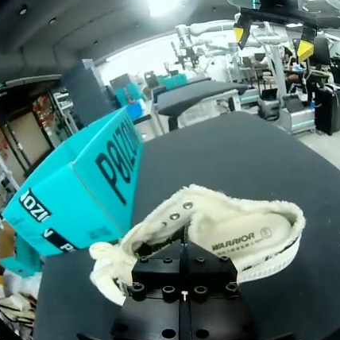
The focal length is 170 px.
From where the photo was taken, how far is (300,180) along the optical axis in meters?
0.222

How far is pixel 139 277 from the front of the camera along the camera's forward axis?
0.068m

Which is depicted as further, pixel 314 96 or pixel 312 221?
pixel 314 96

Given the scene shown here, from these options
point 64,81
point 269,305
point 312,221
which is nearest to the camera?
point 269,305

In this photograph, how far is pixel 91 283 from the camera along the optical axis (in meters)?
0.207

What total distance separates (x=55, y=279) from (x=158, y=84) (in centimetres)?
515.5

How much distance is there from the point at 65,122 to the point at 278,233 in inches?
152.49

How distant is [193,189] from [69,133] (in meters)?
3.843

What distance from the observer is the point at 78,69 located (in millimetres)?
1205

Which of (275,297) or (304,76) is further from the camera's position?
(304,76)

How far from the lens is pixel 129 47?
3.816 meters

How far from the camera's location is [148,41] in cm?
377.1

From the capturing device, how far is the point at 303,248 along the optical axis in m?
0.139

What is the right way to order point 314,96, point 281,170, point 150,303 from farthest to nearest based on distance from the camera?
point 314,96, point 281,170, point 150,303

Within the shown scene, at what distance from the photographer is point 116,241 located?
26.8cm

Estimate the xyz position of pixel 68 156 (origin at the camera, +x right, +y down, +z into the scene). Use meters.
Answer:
(-0.383, -0.059, 0.551)

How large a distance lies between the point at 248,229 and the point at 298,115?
6.233 feet

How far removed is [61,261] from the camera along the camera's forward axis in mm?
267

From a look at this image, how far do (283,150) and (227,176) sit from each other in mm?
150

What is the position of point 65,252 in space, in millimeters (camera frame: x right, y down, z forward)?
(-236, 173, 286)

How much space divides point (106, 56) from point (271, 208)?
17.845 ft

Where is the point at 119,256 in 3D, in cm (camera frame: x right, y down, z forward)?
(-5.1, 8.3, 14.4)

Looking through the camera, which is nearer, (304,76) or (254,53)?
(304,76)
